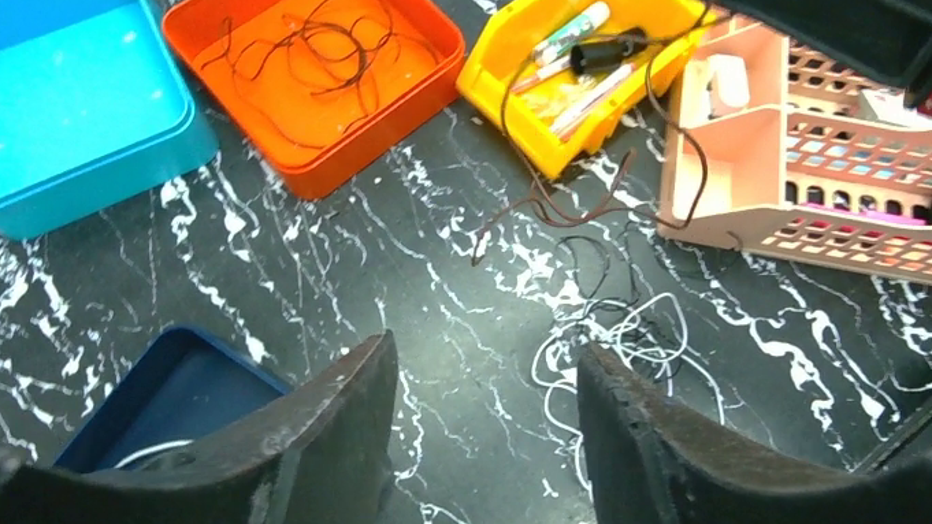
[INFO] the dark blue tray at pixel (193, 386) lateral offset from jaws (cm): 22.1 to the left
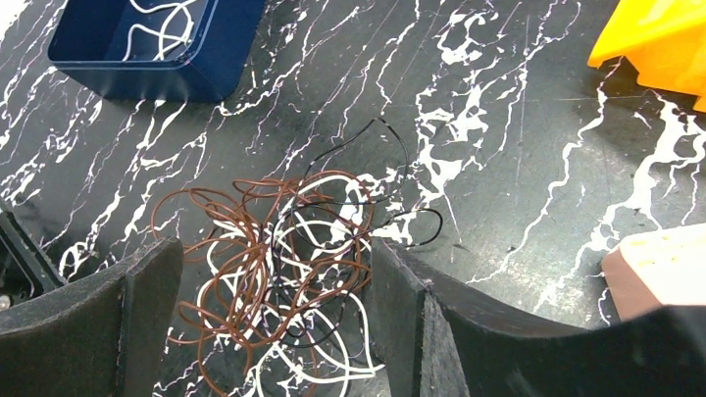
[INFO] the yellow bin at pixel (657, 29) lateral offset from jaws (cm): 17.0 to the right
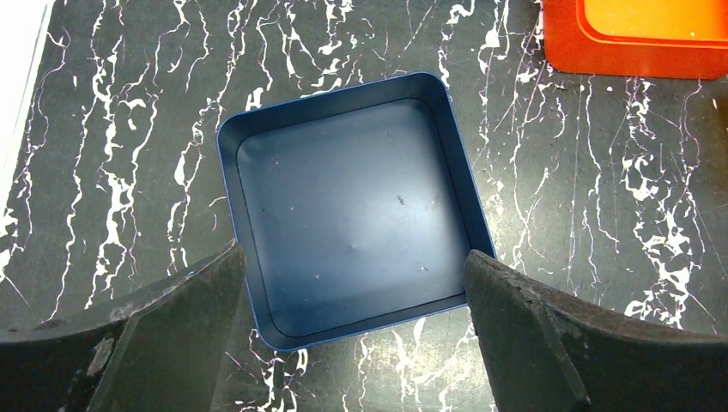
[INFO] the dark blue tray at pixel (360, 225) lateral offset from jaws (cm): 0.5 to the right
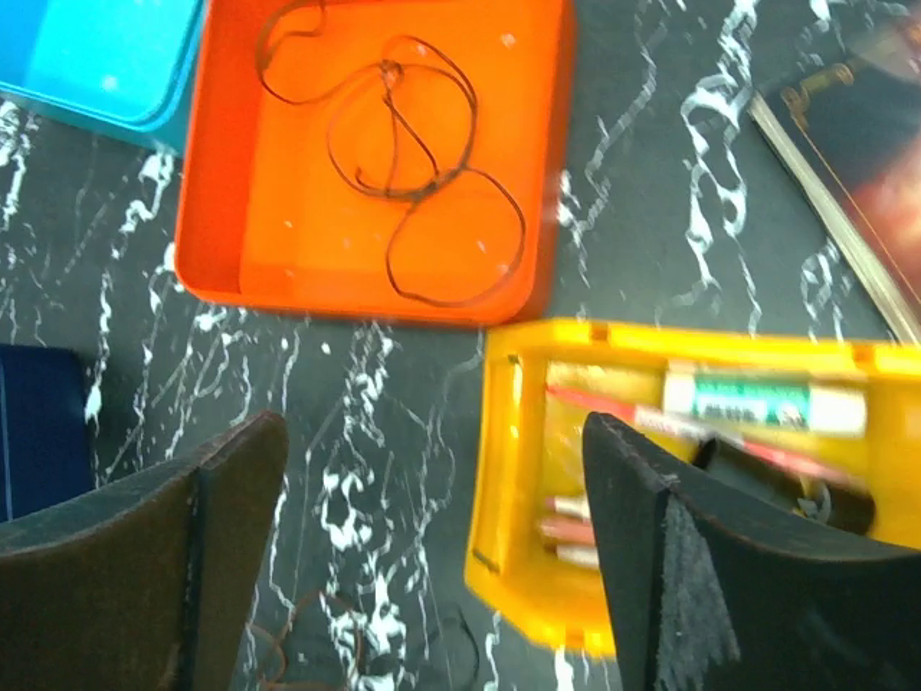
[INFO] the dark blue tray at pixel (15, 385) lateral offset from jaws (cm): 24.7 to the left
